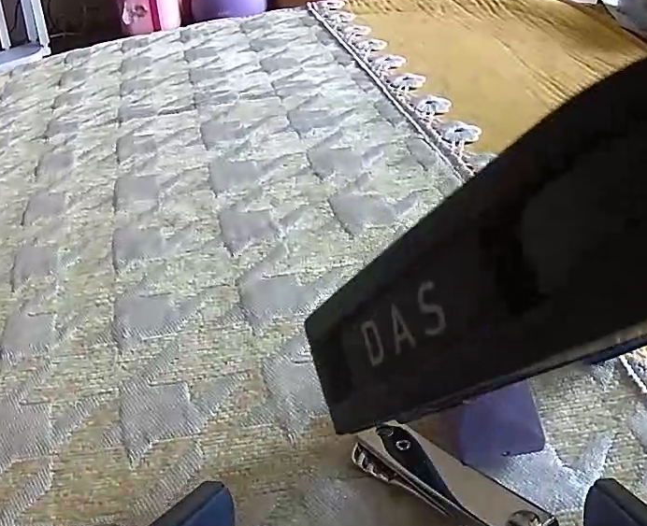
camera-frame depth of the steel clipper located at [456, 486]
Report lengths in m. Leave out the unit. 0.152
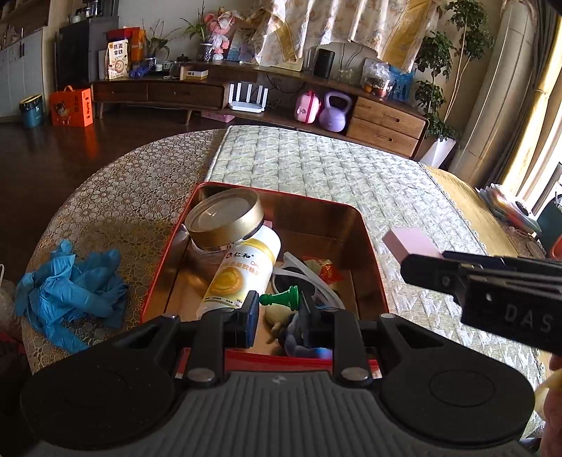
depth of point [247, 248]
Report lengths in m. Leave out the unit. 0.225
